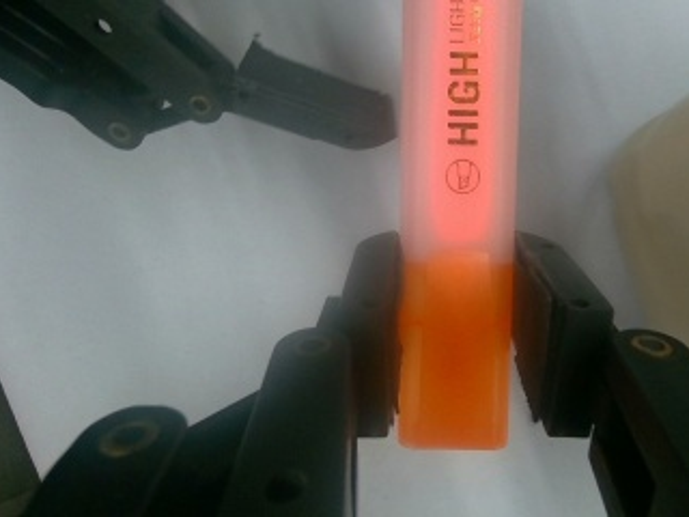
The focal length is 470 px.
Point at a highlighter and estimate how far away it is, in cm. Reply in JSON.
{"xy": [463, 33], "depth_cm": 8.3}
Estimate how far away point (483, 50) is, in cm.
8.4
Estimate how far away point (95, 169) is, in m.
0.17
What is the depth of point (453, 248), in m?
0.09
